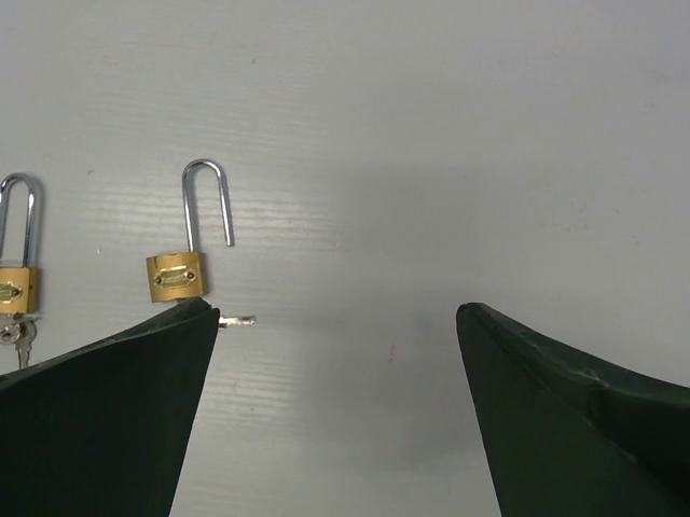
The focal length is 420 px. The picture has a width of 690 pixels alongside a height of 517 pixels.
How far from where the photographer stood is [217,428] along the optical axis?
9.79 inches

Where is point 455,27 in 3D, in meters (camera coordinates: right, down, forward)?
(0.072, -0.145, 0.266)

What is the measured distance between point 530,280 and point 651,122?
0.133 meters

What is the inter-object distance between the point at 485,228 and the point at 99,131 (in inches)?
9.49

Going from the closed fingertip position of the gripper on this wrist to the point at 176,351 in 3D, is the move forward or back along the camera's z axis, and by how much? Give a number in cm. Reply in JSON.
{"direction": "back", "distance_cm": 3.4}

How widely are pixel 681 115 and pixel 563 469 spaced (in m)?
0.296

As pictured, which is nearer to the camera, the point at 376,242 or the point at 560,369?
the point at 560,369

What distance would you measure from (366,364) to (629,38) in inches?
10.68

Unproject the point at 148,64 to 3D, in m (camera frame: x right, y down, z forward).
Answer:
(-0.117, -0.116, 0.253)

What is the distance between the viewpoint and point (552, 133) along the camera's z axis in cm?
26.8

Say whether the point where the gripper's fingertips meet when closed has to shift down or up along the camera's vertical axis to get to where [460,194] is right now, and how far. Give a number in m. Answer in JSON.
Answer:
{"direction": "up", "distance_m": 0.056}

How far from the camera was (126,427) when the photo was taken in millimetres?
89

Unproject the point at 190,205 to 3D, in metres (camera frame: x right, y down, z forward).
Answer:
(-0.091, -0.030, 0.252)

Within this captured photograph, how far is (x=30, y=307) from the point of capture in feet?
0.775

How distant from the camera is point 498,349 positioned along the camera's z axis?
11.1 cm

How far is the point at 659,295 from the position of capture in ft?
0.881

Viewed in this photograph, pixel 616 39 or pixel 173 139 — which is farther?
pixel 616 39

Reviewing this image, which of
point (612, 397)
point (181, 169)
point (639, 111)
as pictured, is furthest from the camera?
point (639, 111)

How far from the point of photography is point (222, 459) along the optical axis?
249mm

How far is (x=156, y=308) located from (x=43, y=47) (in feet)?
0.557

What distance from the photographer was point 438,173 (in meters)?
0.262

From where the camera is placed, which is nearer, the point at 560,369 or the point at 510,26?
the point at 560,369

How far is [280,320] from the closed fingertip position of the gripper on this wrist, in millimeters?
111

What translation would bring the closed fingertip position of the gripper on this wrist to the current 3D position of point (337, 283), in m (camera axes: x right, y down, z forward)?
(0.000, -0.001, 0.106)

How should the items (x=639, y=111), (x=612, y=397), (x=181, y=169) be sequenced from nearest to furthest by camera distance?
(x=612, y=397)
(x=181, y=169)
(x=639, y=111)

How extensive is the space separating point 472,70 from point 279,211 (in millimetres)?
151

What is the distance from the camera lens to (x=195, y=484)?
9.76 inches
